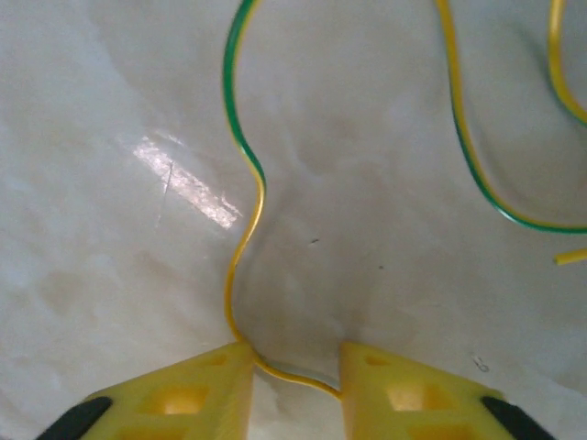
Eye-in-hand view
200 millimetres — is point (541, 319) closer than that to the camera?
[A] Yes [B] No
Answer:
A
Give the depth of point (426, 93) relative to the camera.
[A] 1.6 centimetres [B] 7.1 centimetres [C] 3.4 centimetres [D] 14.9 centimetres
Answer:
B
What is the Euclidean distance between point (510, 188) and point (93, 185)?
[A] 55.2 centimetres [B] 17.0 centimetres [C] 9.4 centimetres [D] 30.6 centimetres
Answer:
C
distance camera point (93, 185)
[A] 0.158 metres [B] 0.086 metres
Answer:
B
